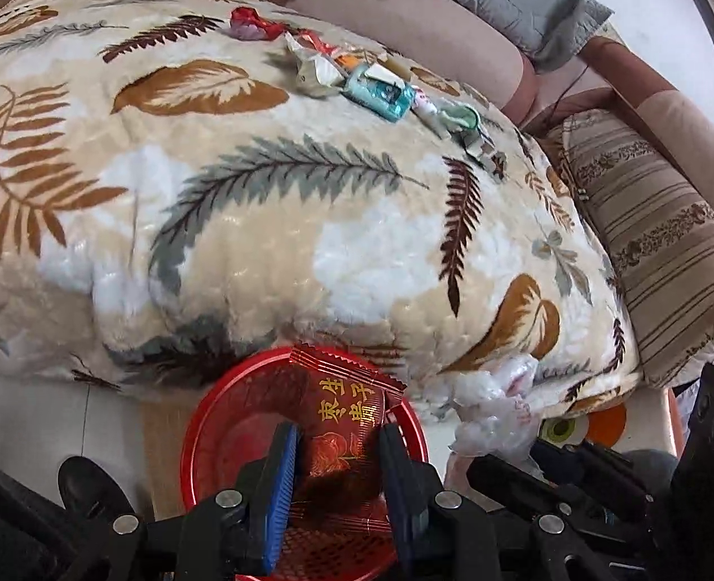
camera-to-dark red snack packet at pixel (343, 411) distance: 12.1 cm
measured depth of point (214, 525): 5.8 cm
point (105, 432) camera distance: 39.5 cm
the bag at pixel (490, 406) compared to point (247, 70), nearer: the bag at pixel (490, 406)
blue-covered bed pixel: blue-covered bed not visible
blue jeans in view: nope
